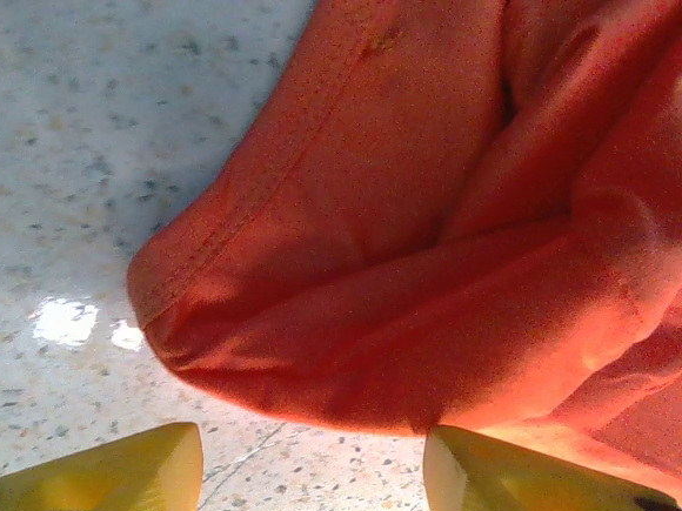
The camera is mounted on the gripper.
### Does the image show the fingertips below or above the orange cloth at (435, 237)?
below

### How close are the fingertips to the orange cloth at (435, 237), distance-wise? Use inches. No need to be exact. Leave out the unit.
2

